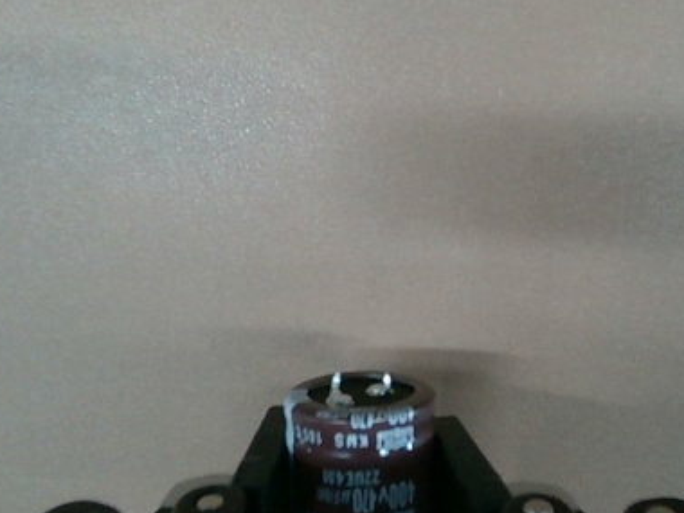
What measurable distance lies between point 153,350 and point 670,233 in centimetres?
13.5

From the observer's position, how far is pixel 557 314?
0.171 m

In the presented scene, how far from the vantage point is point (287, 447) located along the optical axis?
15.0 cm

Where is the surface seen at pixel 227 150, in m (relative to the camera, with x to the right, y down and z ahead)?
(-0.028, -0.027, 0.178)

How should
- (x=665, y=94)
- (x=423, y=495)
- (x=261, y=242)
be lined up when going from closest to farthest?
(x=423, y=495) < (x=665, y=94) < (x=261, y=242)

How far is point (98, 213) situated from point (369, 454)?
0.100m

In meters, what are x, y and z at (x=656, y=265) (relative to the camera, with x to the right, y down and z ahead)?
(0.077, 0.002, 0.165)

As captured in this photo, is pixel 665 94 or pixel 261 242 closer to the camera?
pixel 665 94

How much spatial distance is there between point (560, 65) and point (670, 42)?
0.087ft

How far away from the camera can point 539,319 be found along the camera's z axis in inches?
6.75

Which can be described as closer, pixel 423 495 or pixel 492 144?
pixel 423 495

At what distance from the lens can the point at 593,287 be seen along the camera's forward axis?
16.8 cm

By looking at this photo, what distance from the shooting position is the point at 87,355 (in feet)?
0.635

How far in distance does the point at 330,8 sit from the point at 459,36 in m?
0.033

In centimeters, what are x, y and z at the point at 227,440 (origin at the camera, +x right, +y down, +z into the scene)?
(-2.9, 4.8, 19.0)

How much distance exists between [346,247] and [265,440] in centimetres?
5.2

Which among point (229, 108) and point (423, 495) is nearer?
point (423, 495)

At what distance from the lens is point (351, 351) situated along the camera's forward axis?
0.593 ft

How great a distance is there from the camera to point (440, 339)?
0.177 m

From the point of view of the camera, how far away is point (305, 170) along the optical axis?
17.6 cm

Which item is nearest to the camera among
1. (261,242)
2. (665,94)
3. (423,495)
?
(423,495)

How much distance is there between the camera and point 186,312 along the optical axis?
187 millimetres

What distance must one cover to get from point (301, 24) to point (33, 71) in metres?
0.071
